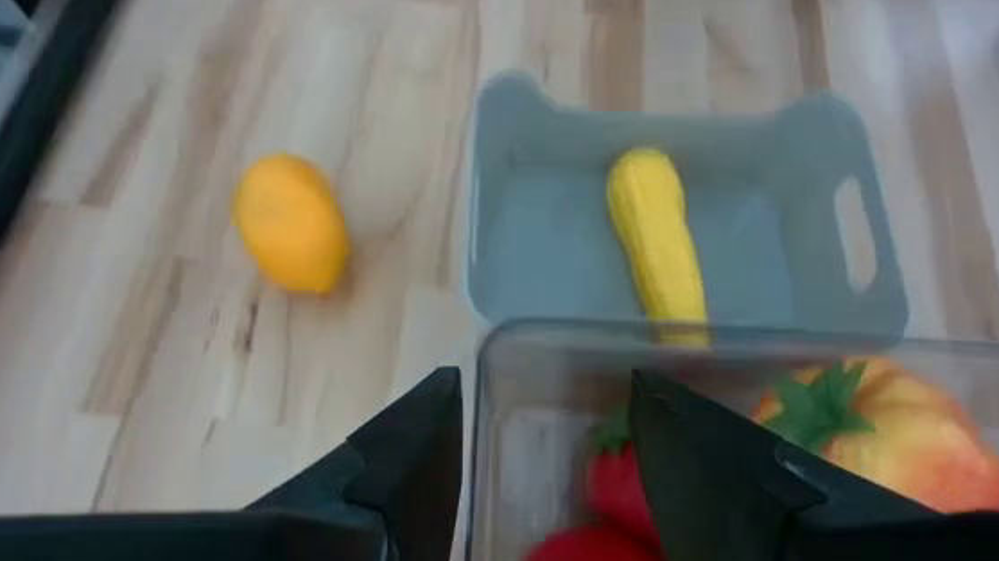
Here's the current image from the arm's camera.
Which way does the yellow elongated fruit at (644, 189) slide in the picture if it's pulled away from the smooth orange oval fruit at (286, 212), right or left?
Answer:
Right.
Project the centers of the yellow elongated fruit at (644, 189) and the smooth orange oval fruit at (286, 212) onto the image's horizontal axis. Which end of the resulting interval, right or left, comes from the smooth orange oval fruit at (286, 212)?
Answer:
Left.
